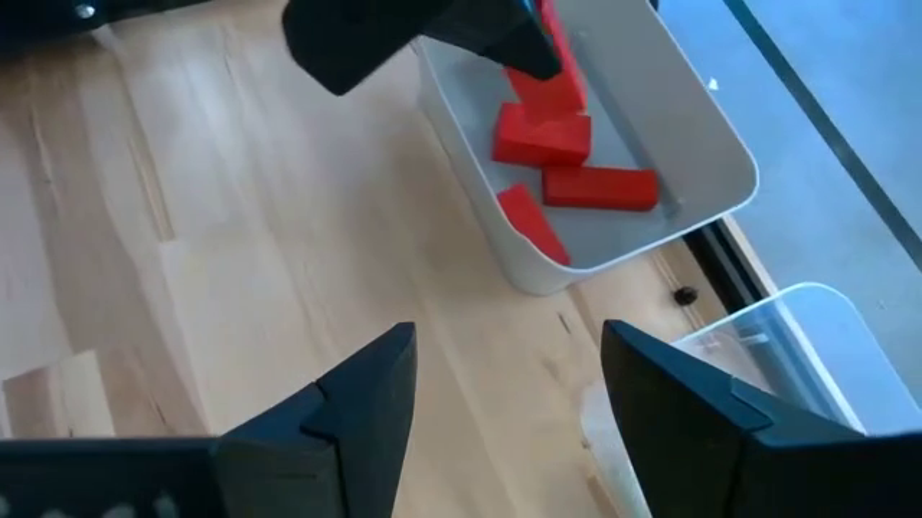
nearest to gripper (the white bin located at (660, 127) | the long red rectangular block located at (552, 143)) ... The long red rectangular block.
